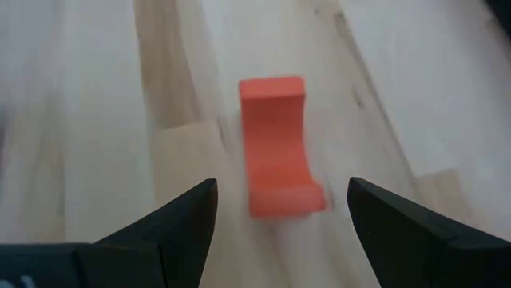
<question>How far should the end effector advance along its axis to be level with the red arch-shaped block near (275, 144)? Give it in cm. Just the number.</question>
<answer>1.6</answer>
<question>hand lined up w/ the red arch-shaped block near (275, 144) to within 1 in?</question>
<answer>Yep</answer>
